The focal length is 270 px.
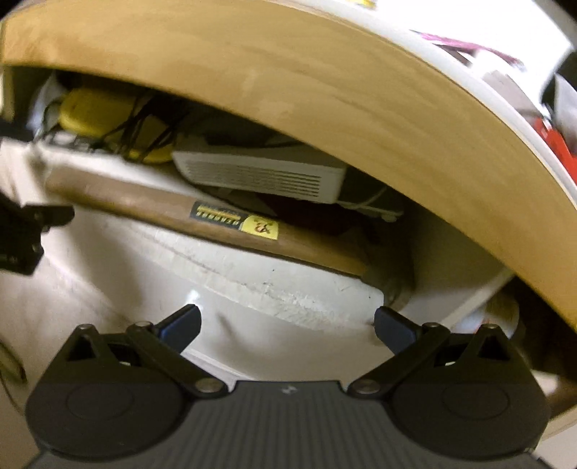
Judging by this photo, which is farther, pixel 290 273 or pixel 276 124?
pixel 290 273

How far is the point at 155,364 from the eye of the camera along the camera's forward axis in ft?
0.210

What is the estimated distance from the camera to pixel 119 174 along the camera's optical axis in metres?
0.217

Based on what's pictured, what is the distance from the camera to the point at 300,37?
7.3cm

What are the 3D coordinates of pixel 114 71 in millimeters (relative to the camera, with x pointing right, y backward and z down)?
(-90, -95, -90)

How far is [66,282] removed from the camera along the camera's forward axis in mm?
215

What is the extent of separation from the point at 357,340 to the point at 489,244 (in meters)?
0.130

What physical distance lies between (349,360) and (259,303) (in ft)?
0.300

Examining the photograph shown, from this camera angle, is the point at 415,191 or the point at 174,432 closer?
the point at 174,432

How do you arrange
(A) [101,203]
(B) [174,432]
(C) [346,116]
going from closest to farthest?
(B) [174,432] → (C) [346,116] → (A) [101,203]

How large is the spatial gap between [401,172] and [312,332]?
0.140m

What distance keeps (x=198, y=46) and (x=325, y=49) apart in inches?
2.00

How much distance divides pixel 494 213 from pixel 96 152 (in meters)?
0.331

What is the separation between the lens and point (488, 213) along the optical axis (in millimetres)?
93

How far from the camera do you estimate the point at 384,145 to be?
0.091m

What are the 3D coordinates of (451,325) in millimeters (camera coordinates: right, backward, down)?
(117, -165, 57)

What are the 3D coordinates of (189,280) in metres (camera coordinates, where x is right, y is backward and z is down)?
(-0.075, -0.193, 0.026)

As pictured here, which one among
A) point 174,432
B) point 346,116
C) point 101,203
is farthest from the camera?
point 101,203

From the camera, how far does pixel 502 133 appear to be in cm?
7.1

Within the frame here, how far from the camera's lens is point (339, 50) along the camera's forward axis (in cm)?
7.3

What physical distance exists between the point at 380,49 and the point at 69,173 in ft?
0.798

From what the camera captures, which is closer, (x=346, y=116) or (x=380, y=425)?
(x=380, y=425)

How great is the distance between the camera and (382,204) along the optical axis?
0.226 meters
